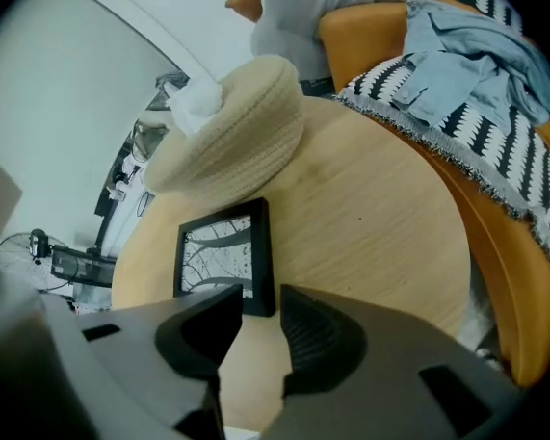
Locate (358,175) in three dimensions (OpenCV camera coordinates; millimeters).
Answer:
(78, -40, 123)

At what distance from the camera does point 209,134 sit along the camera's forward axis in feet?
0.29

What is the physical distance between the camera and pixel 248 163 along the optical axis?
0.14 metres

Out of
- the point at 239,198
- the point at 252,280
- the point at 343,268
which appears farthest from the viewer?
the point at 239,198

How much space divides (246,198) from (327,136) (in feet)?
0.40

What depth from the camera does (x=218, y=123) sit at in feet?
0.28

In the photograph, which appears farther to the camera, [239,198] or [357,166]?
[239,198]

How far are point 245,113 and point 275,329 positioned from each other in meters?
0.18

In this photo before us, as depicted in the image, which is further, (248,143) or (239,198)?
(239,198)

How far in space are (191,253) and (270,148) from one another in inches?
6.48

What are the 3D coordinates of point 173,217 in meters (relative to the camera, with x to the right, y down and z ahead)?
(-0.191, -0.005, 0.238)

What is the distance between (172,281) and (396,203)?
0.987ft

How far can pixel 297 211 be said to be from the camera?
5.54 inches

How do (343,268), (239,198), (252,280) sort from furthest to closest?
1. (239,198)
2. (252,280)
3. (343,268)

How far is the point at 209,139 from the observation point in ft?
0.30

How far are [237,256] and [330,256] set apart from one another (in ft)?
0.30

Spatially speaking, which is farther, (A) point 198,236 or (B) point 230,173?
(A) point 198,236

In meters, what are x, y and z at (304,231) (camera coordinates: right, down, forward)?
(0.027, 0.011, 0.132)

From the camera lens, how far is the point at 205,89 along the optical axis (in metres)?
0.12

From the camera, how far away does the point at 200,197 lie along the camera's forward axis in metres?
0.15

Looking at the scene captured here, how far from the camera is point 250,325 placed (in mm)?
126

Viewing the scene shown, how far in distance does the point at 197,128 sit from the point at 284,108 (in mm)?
104

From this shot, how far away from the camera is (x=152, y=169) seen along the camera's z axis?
0.13 m
